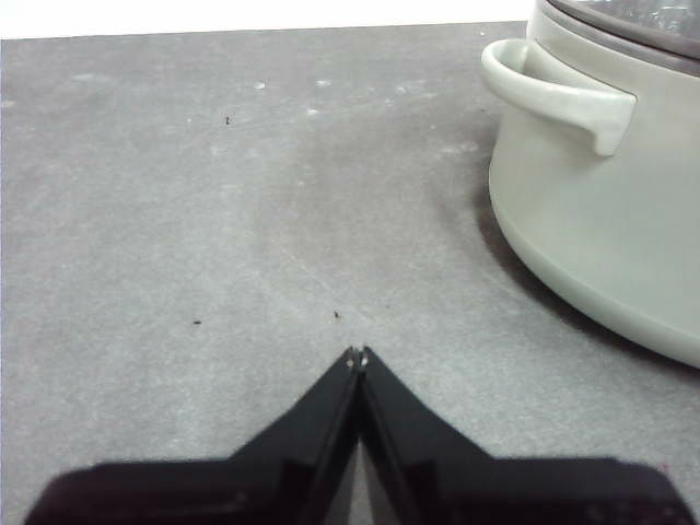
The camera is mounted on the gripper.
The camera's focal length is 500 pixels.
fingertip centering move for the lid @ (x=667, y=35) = Right: 11 centimetres, up: 9 centimetres
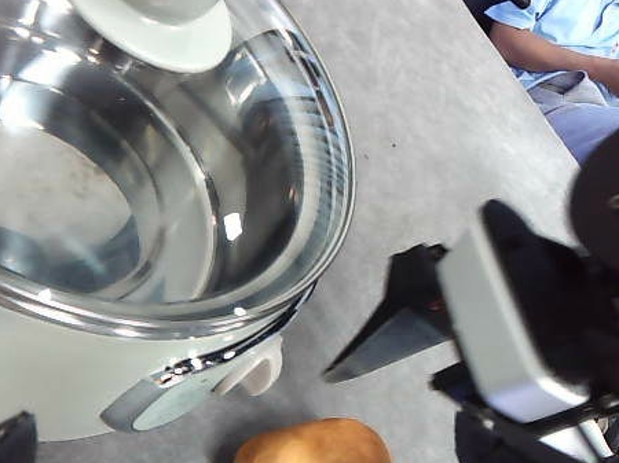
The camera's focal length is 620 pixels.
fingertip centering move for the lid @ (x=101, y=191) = Left: 9 centimetres, up: 0 centimetres
